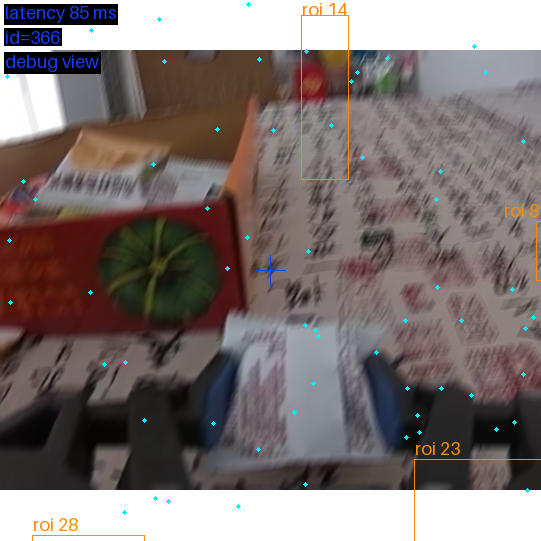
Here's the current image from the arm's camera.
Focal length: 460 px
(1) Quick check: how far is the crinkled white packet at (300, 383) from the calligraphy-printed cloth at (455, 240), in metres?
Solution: Taking depth into account, the crinkled white packet at (300, 383) and the calligraphy-printed cloth at (455, 240) are 0.191m apart.
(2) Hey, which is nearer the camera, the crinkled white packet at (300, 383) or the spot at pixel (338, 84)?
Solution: Weighing the crinkled white packet at (300, 383) against the spot at pixel (338, 84) for camera distance, the nearer is the crinkled white packet at (300, 383).
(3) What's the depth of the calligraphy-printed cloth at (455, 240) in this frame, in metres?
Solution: The calligraphy-printed cloth at (455, 240) has a depth from the camera of 0.278m.
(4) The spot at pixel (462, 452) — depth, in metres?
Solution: The camera sees the spot at pixel (462, 452) at a depth of 0.065m.
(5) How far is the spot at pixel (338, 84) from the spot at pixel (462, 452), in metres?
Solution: In the real scene, the spot at pixel (338, 84) and the spot at pixel (462, 452) are separated by 2.317m, point to point.
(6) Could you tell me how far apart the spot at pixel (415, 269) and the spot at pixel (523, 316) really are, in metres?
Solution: The spot at pixel (523, 316) lies at a distance from the spot at pixel (415, 269) of about 0.070m.
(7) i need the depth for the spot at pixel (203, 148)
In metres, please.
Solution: The distance between the camera and the spot at pixel (203, 148) comes out to 0.403m.
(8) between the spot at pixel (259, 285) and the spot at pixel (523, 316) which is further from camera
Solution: Depth comparison of the spot at pixel (259, 285) and the spot at pixel (523, 316): the farther is the spot at pixel (259, 285).
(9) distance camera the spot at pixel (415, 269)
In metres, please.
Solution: The spot at pixel (415, 269) is at a depth of 0.257m.
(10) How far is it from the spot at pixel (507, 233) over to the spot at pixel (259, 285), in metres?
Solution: Going straight from the spot at pixel (507, 233) to the spot at pixel (259, 285) covers 0.169m.
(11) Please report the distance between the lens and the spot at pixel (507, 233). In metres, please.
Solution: The distance between the lens and the spot at pixel (507, 233) is 0.281m.
